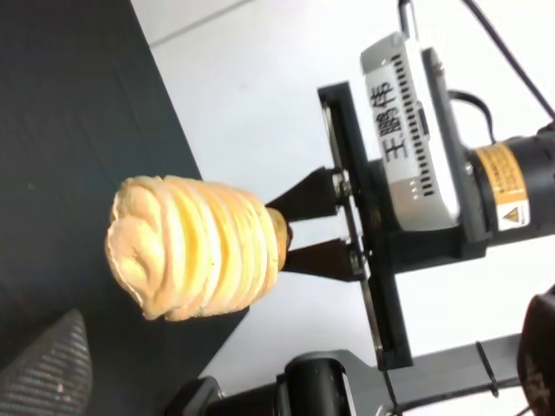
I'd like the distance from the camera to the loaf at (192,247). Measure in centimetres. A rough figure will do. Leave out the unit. 20
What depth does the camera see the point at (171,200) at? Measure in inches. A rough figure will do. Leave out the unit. 8
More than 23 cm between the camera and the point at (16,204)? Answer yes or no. yes
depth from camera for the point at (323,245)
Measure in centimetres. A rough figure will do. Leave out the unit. 28
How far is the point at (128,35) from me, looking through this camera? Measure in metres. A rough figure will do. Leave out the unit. 0.76
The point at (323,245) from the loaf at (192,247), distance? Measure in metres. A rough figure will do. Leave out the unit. 0.10
